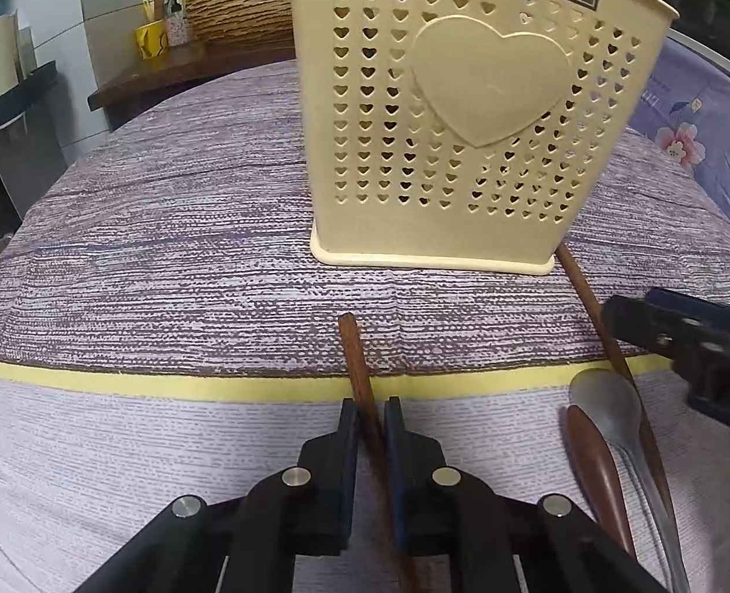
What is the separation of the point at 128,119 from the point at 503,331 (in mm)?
880

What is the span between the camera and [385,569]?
0.092m

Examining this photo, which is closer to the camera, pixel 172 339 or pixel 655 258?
pixel 172 339

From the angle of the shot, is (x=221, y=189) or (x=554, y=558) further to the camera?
(x=221, y=189)

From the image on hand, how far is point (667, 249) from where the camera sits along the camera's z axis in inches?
8.14

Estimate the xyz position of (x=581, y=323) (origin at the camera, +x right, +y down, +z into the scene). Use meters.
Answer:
(0.110, 0.012, 0.159)

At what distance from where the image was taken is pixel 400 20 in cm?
8.6

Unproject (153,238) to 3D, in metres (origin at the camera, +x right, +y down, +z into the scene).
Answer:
(-0.127, -0.037, 0.187)

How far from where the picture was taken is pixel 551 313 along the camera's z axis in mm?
162

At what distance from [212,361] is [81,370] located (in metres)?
0.075

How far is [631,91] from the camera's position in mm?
92

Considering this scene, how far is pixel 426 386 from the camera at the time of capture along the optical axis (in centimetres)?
13.6

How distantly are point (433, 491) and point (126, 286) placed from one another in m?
0.179

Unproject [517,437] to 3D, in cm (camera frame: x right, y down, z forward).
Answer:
(5.9, 5.4, 12.3)

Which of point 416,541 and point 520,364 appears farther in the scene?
point 520,364

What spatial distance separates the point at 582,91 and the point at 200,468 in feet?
0.650

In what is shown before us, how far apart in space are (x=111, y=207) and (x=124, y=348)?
0.438 ft

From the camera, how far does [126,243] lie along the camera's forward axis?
18.5 centimetres

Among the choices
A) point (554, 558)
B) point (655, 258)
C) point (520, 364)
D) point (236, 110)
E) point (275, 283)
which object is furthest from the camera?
point (236, 110)

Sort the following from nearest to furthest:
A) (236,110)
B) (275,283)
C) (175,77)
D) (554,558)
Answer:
(554,558) → (275,283) → (236,110) → (175,77)

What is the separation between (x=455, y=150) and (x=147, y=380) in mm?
159

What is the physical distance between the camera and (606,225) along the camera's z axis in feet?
0.709

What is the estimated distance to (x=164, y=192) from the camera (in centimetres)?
21.7
